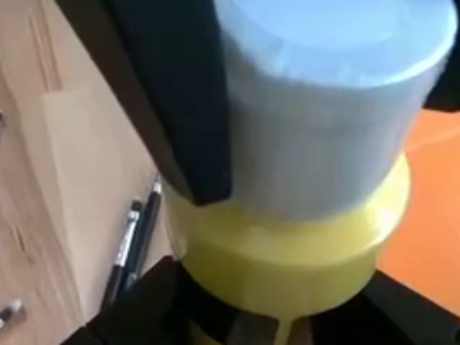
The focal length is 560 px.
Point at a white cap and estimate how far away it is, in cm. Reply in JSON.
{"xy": [335, 11], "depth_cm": 5.2}
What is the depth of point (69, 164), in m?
0.286
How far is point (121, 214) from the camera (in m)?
0.267
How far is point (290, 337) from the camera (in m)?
0.076
